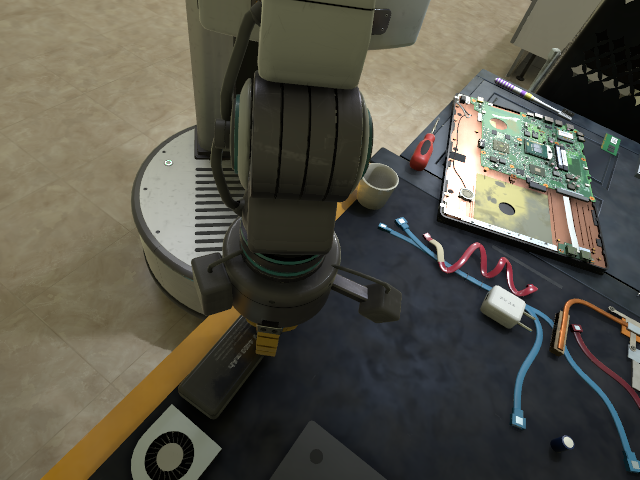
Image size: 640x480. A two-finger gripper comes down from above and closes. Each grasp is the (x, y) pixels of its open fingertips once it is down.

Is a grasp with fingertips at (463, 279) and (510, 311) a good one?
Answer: No

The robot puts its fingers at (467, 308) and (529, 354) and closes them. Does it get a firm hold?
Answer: No

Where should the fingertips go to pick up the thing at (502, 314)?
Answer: [[475, 293], [537, 333]]

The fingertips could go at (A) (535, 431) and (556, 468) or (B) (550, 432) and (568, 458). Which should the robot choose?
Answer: B

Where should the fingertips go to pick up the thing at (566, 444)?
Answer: [[549, 427], [568, 463]]

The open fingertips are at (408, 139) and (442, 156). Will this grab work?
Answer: Yes

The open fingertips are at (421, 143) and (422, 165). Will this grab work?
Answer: No

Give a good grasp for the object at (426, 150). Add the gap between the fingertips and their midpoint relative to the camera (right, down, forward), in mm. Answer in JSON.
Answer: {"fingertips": [[408, 148], [435, 160]], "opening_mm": 48, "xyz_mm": [169, -142, 667]}

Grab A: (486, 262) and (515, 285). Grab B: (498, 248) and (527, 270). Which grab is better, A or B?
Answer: A

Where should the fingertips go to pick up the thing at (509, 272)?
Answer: [[483, 266], [518, 279]]

